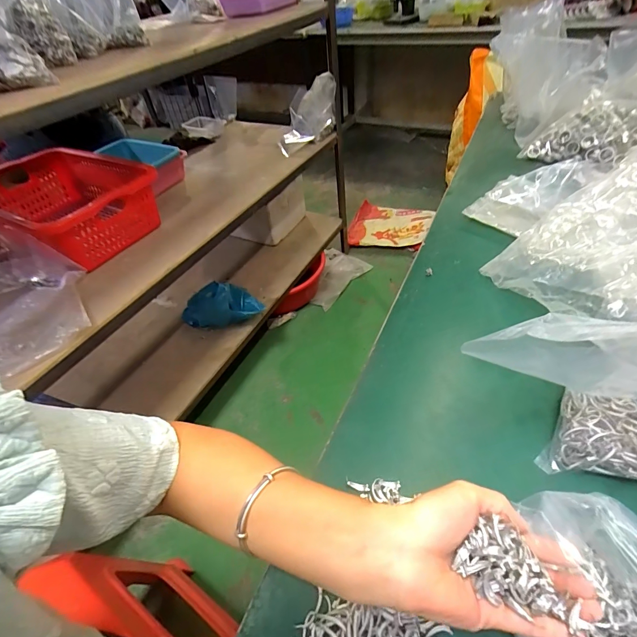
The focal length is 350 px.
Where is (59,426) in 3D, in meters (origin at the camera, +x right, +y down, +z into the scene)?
(-0.163, 0.068, 0.225)

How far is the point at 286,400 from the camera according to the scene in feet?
4.053

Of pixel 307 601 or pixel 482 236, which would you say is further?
pixel 482 236

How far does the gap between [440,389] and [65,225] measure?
2.498 feet

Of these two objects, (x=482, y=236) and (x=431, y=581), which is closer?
(x=431, y=581)

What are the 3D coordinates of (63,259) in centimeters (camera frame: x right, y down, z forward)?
(-58.7, -13.8, 82.0)

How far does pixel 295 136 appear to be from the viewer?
1.150m

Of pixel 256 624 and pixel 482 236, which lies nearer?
pixel 256 624

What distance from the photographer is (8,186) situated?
3.168 ft

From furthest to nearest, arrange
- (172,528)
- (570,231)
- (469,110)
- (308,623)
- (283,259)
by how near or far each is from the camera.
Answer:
1. (283,259)
2. (469,110)
3. (172,528)
4. (570,231)
5. (308,623)

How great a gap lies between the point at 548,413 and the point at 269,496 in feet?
1.010

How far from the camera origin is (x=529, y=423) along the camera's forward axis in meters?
0.370

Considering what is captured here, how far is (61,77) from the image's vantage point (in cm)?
59.7

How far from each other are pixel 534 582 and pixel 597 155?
77.1 cm

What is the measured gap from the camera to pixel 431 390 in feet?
1.326

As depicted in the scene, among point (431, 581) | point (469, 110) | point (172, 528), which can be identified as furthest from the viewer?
point (469, 110)

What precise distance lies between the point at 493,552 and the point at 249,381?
1.157 metres

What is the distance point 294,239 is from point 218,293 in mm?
561

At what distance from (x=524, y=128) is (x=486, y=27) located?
115.9 centimetres

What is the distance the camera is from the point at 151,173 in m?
0.835

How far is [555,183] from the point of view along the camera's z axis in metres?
0.563

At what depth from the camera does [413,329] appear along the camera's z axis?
18.38 inches

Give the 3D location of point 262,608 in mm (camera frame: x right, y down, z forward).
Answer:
(-44, 230, 282)
